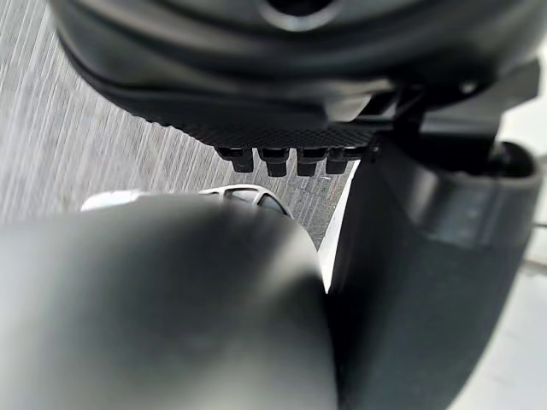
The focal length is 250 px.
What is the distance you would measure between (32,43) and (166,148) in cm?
37.3

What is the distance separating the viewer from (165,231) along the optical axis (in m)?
0.075

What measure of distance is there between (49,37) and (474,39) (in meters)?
0.848

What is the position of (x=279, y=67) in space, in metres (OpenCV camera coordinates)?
(-0.001, -0.028, 0.048)

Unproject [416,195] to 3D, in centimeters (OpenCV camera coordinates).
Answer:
(2.4, -0.4, 4.6)

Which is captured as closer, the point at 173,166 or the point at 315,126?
the point at 315,126

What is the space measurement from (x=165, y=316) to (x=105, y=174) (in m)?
0.684

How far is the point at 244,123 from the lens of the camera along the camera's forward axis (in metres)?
0.071

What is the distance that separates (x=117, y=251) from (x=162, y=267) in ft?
0.039

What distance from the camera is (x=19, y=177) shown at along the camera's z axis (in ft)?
1.926

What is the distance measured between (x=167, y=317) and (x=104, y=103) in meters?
0.709

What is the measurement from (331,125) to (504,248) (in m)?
0.048

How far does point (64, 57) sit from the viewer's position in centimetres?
56.3

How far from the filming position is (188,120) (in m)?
0.069

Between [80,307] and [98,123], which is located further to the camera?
[98,123]

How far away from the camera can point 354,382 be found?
2.45 inches

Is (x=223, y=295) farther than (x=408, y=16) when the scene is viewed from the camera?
Yes

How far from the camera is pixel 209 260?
0.232ft

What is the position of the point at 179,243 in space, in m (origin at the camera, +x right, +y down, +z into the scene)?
(-0.030, 0.007, 0.072)

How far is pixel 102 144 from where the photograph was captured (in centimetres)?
59.1

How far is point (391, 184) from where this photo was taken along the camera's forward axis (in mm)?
52

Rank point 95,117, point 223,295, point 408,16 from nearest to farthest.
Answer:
1. point 408,16
2. point 223,295
3. point 95,117

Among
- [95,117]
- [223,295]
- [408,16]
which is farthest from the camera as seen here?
[95,117]
